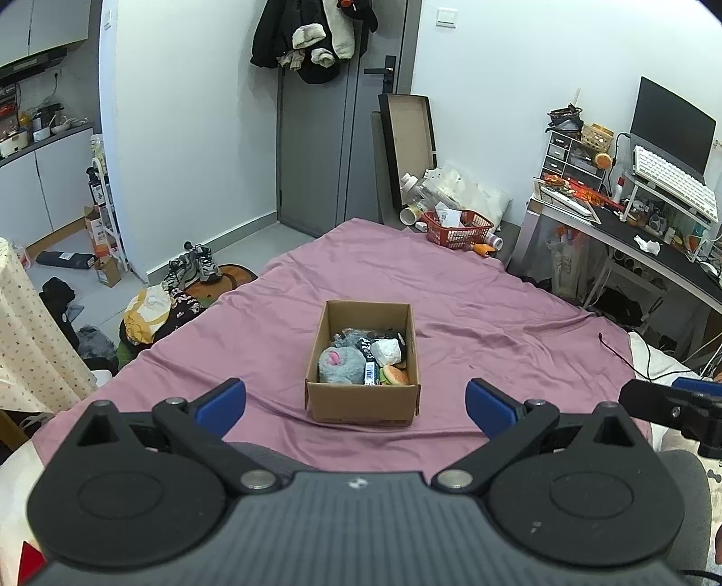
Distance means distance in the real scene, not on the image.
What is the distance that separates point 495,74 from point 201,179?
1362 mm

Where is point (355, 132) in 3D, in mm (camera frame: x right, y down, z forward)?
(-5, -780, 1421)

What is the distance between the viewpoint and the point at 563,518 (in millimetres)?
42

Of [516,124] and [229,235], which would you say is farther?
[229,235]

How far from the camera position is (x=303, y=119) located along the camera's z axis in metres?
1.532

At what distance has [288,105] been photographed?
5.044 ft

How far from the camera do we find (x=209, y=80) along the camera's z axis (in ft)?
3.821

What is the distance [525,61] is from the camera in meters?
0.853

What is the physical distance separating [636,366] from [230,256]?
1743 millimetres

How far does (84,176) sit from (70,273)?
2.534 ft

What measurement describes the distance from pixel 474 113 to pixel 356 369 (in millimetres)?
1110

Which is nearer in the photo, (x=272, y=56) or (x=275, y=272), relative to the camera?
(x=275, y=272)

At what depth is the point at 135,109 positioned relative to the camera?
97.9 centimetres

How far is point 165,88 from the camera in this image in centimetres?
102.9

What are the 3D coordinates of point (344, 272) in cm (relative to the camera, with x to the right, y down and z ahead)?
(-2.8, -6.7, 79.1)

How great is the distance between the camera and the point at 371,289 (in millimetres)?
752

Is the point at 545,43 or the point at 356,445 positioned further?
the point at 545,43

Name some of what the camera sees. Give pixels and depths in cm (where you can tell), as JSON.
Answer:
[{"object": "cluttered desk", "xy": [654, 234]}, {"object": "burger-shaped toy", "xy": [395, 374], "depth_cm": 49.4}, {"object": "open cardboard box", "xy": [361, 403], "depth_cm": 43.8}, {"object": "mauve sheet", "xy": [497, 315], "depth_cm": 69.9}, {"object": "red basket", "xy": [457, 227], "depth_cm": 96.0}]
